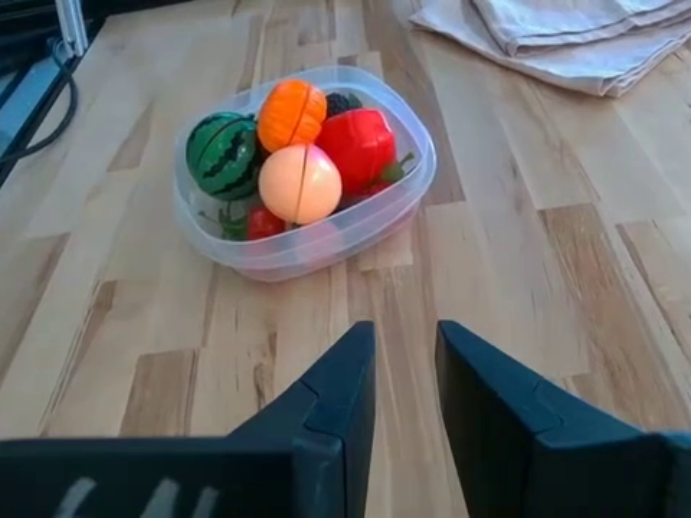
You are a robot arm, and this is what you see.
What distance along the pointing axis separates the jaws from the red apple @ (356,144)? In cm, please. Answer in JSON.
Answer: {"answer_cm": 20.4}
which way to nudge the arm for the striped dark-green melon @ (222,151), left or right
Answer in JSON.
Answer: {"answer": "left"}
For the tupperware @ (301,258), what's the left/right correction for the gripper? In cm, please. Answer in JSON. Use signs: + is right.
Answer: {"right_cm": -4.9}
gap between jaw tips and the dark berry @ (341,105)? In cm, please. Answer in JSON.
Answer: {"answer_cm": 24.3}
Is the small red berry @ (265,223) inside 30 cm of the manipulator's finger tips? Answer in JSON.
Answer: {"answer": true}
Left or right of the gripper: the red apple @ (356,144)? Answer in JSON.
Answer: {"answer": "left"}
